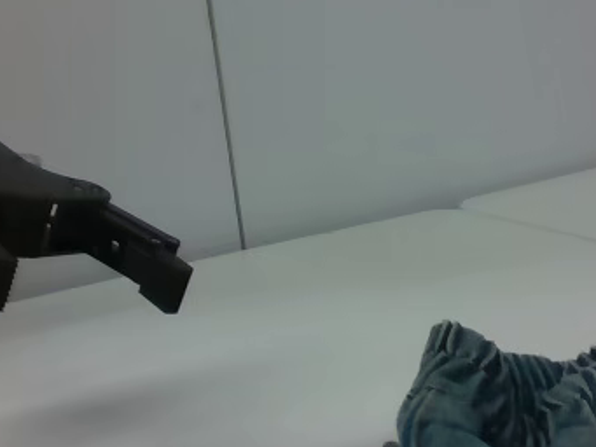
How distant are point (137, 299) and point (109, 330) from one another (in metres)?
0.073

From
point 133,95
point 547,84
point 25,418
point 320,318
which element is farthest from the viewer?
point 547,84

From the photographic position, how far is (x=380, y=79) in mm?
912

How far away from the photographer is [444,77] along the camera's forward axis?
936 millimetres

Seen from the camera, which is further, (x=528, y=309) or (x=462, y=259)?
(x=462, y=259)

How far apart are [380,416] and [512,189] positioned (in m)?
0.496

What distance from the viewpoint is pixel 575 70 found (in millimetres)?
987

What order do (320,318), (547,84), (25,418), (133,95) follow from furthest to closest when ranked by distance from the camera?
(547,84)
(133,95)
(320,318)
(25,418)

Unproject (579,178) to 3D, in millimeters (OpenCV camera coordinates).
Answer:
(263, -42, 998)

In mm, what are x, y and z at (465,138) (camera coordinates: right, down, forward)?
(152, -77, 958)

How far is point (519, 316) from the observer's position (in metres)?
0.646

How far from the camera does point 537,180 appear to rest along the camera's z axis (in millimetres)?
1000

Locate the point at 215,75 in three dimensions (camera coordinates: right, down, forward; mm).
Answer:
(-67, -120, 855)

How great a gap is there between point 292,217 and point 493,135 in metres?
0.206

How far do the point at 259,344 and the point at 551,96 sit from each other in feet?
1.504

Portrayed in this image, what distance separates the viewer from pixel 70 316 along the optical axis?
769 millimetres

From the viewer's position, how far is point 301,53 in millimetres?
879

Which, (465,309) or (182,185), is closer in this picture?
(465,309)

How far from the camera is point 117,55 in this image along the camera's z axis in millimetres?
820

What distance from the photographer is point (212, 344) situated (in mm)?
668

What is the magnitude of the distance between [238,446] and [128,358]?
16.7cm

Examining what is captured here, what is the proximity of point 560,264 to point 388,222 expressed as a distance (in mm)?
220
